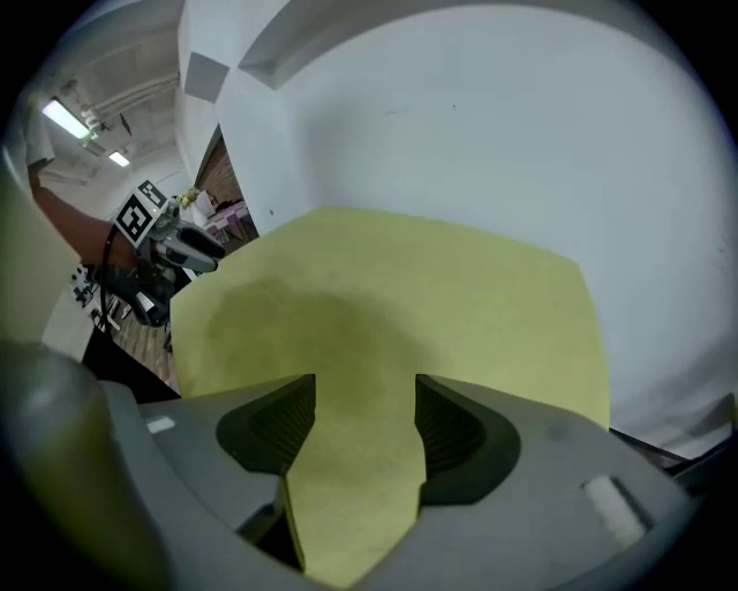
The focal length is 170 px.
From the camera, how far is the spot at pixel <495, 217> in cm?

36.7

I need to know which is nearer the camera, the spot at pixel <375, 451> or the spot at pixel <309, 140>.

spot at pixel <375, 451>

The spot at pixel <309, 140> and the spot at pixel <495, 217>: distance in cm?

75.6

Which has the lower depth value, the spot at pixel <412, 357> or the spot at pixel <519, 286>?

spot at pixel <412, 357>

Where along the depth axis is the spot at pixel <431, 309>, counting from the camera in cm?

22.1

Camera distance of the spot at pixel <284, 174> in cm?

72.7

